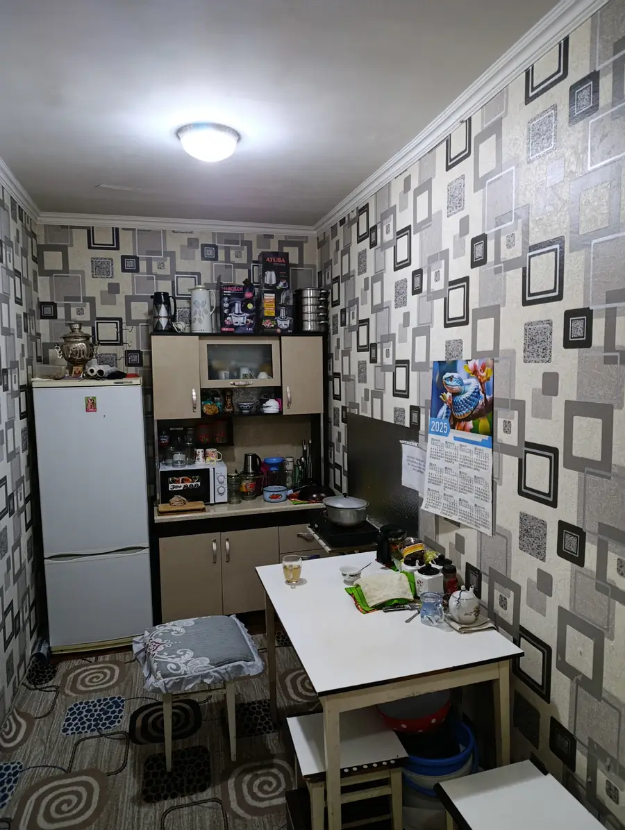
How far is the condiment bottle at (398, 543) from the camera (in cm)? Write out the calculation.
Edge pixels: (396, 527), (396, 562)
Actual size ≈ 17.1 cm
Size in the image = 562 − 527 = 35 px
Focal length ≈ 550 px
Depth = focal length × actual size / size in the image = 550 × 17.1 / 35 = 268.7 cm
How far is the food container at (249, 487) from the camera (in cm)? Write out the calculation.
Edge pixels: (248, 474), (248, 500)
Actual size ≈ 18.9 cm
Size in the image = 500 − 474 = 26 px
Depth = focal length × actual size / size in the image = 550 × 18.9 / 26 = 399.8 cm
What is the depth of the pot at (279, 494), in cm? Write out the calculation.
Edge pixels: (262, 491), (292, 491)
Actual size ≈ 20.6 cm
Size in the image = 292 − 262 = 30 px
Depth = focal length × actual size / size in the image = 550 × 20.6 / 30 = 377.7 cm
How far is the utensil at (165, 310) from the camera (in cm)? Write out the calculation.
Edge pixels: (162, 291), (164, 333)
Actual size ≈ 29.5 cm
Size in the image = √((164 − 162)² + (333 − 291)²) = 42 px
Depth = focal length × actual size / size in the image = 550 × 29.5 / 42 = 386.3 cm
